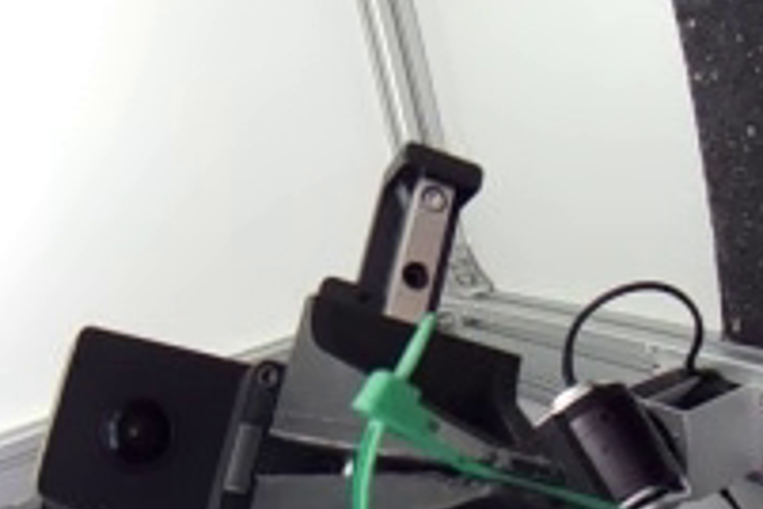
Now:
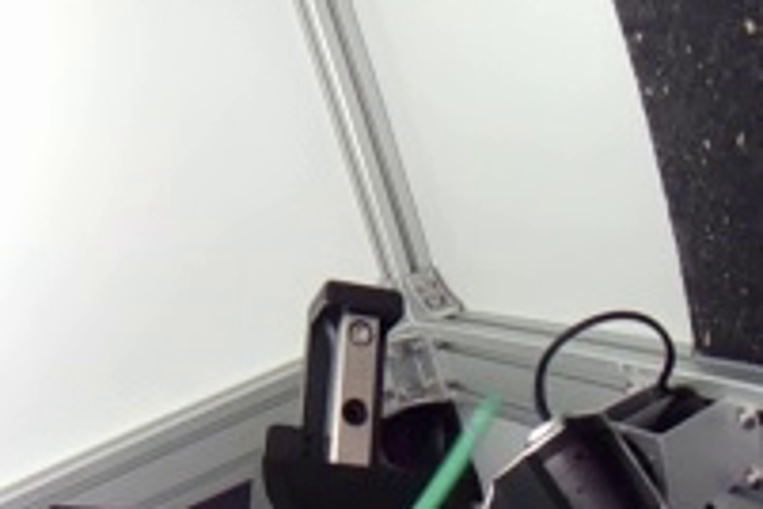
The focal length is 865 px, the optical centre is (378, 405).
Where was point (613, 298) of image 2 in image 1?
[648, 272]
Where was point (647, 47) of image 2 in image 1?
[699, 34]
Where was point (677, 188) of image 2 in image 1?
[718, 173]
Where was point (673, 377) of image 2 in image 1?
[700, 360]
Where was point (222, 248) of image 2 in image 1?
[259, 208]
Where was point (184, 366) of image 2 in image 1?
[211, 321]
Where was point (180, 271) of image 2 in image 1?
[216, 227]
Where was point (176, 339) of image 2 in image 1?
[206, 294]
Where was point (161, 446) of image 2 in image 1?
hidden
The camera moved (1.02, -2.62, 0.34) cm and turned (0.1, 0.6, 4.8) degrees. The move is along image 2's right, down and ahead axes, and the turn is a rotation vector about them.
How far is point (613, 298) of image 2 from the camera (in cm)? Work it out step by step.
Match in image 1: (648, 272)
Lens distortion: too large to triangulate
Depth ≈ 59.4 cm
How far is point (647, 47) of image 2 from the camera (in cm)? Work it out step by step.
Match in image 1: (699, 34)
Lens distortion: too large to triangulate
Depth ≈ 44.4 cm
